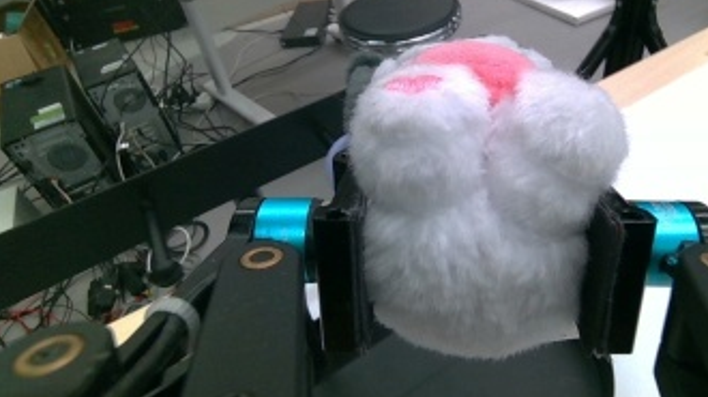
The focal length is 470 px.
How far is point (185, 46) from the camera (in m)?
2.234
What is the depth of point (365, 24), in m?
1.133
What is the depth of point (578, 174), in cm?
7.5
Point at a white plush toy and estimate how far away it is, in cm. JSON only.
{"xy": [490, 144], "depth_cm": 7.5}
